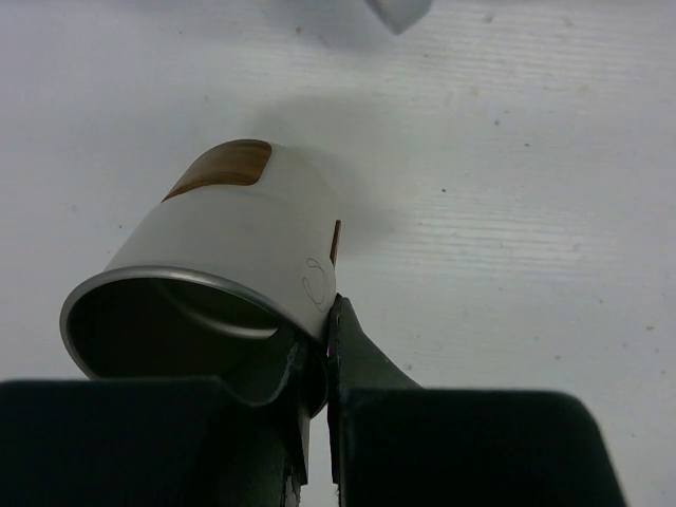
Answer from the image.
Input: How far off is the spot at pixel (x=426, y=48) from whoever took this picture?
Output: 18.9 centimeters.
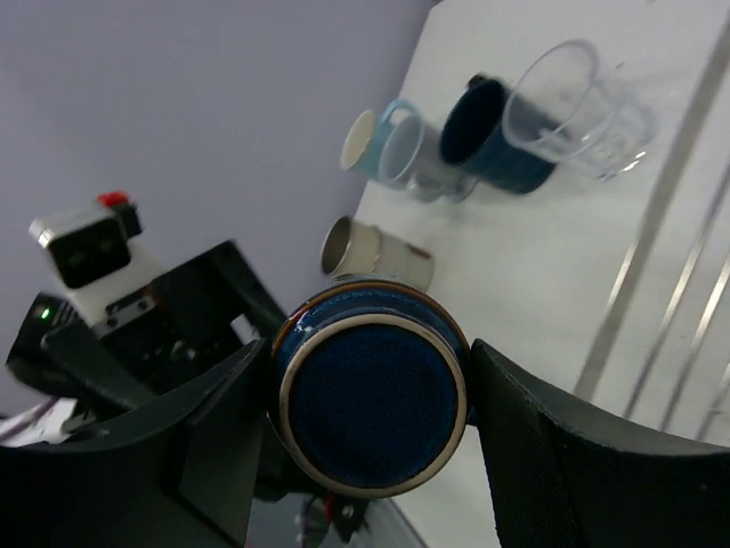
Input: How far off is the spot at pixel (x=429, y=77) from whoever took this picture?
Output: 71.5 centimeters.
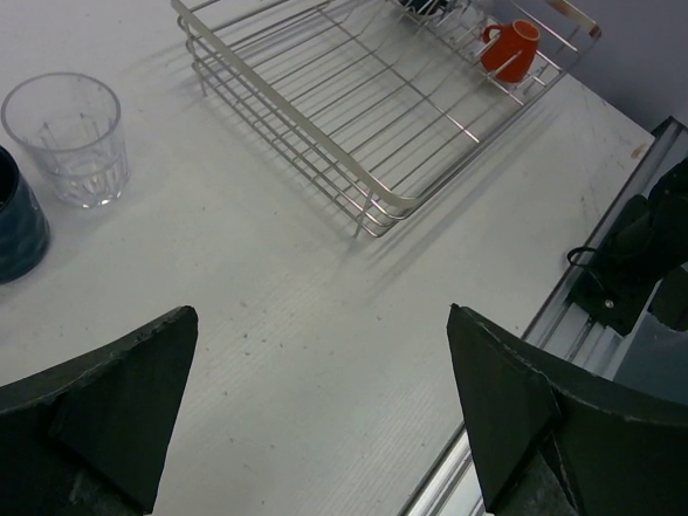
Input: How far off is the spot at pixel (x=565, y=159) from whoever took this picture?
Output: 59.4 centimeters.
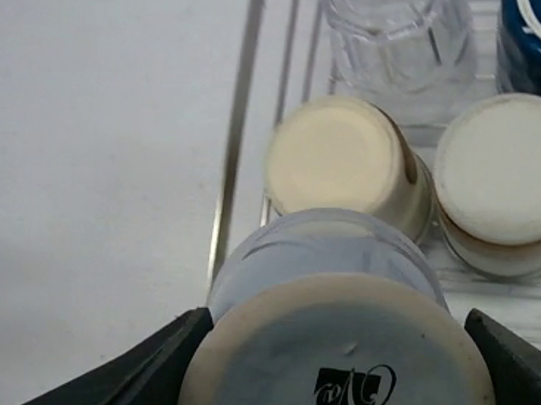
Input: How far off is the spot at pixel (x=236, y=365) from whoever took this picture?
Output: 10.9 centimeters.
